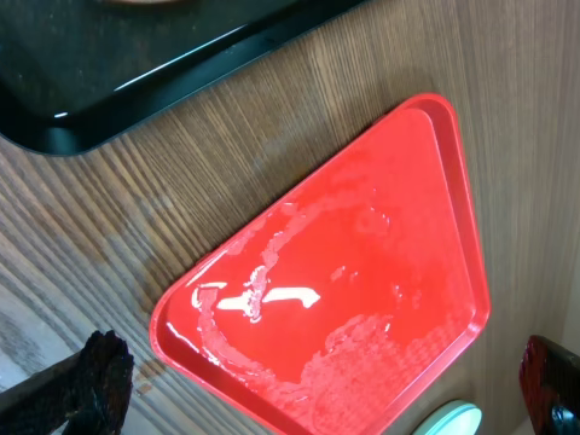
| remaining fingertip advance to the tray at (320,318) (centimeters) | 22.3 |
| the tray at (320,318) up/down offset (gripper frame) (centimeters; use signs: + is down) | 17.7 |
